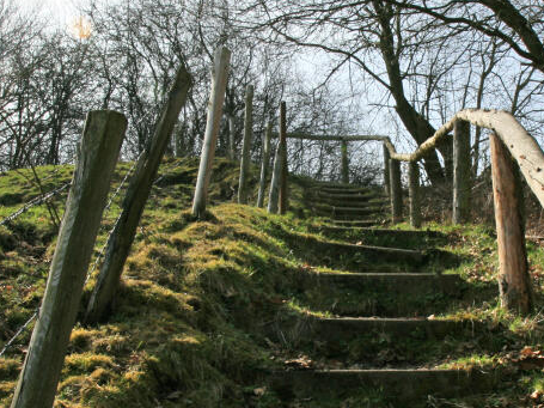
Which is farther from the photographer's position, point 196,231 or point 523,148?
point 196,231

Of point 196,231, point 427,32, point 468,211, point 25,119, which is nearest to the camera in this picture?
point 196,231

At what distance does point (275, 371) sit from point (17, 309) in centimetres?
177

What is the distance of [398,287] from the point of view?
5.80 meters

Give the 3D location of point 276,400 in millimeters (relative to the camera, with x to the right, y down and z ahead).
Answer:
(31, 1200, 4262)

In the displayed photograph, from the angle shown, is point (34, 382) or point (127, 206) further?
point (127, 206)

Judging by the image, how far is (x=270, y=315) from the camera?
207 inches

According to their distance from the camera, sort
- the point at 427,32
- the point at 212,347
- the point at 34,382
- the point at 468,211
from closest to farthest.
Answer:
the point at 34,382 → the point at 212,347 → the point at 468,211 → the point at 427,32

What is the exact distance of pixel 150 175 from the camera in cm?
474

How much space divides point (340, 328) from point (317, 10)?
6.60 meters

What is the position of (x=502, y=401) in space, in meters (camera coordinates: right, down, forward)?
(1.35, 1.16, 3.92)

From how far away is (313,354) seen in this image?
487cm

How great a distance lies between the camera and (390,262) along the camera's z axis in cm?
673

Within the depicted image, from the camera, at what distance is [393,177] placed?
1014 cm

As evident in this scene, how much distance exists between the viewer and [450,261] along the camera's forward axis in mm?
6408

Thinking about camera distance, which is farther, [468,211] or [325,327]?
[468,211]

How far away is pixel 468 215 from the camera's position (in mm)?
7913

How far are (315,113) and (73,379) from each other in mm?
25655

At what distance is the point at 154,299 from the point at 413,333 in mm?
1797

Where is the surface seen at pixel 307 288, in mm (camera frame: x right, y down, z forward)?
(308, 719, 5916)

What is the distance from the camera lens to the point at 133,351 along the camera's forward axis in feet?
13.9

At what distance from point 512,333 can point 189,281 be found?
2.33 metres

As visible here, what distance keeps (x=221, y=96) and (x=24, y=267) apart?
2.97 meters
